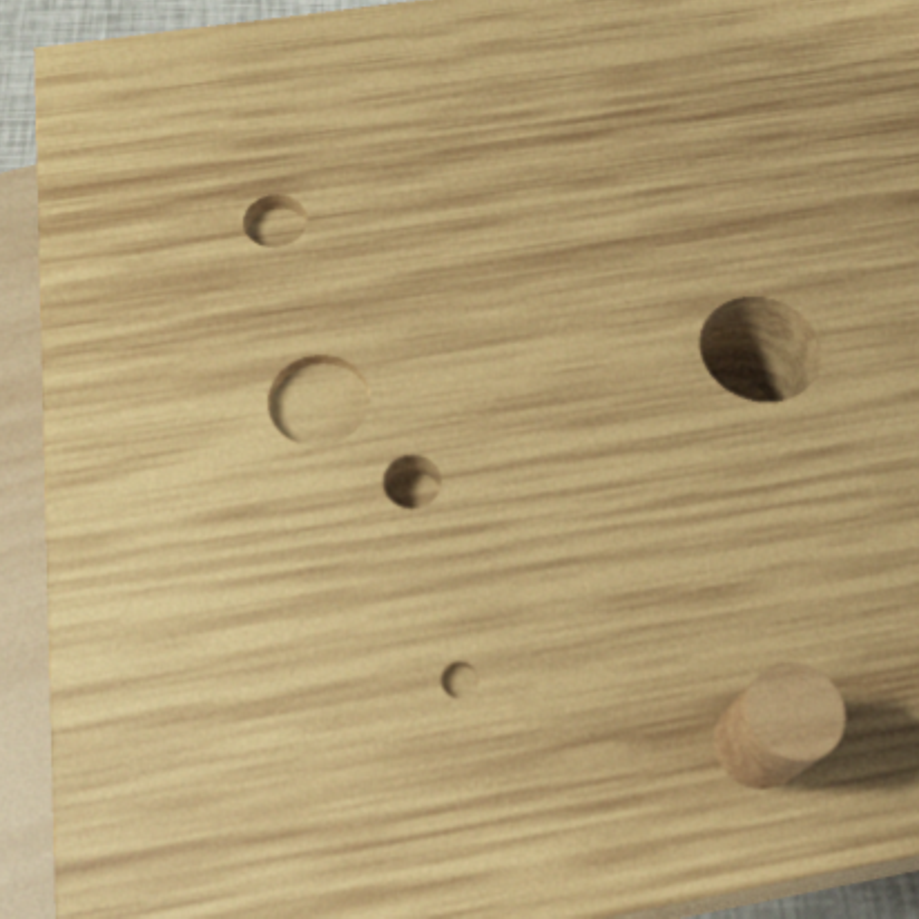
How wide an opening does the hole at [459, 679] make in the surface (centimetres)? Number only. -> 0.7
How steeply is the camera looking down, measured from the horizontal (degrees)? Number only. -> 66
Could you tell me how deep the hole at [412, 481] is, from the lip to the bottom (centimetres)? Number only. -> 0.9
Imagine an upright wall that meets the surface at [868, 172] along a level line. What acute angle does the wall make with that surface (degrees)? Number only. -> 90
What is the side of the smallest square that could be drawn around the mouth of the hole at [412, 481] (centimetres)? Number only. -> 1.2
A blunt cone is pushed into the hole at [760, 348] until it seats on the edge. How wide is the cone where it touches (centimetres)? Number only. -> 2.5
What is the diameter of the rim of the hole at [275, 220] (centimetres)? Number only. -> 1.4
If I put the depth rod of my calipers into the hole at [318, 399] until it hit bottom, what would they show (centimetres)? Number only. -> 0.4
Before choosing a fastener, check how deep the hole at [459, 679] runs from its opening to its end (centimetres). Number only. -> 0.3
